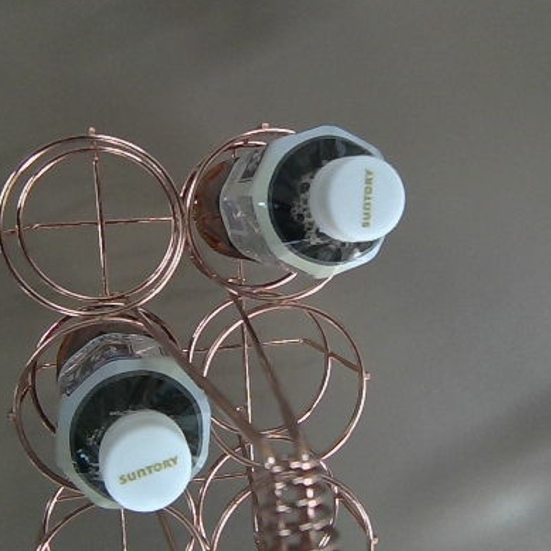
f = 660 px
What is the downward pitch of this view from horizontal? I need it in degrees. 74
